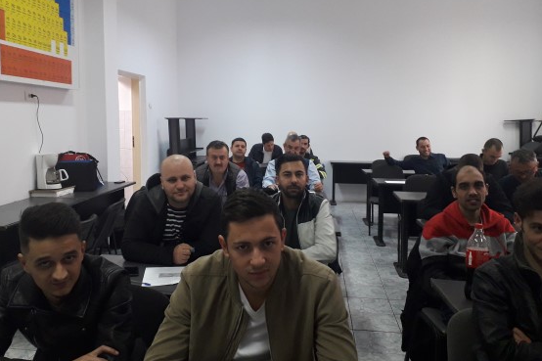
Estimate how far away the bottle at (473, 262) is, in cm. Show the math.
Edge pixels: (479, 223), (469, 299)
Physical size ≈ 31.4 cm
Apparent size = √((479 − 469)² + (299 − 223)²) = 77 px
Focal length ≈ 490 px
Distance = focal length × physical size / apparent size = 490 × 31.4 / 77 = 199.8 cm
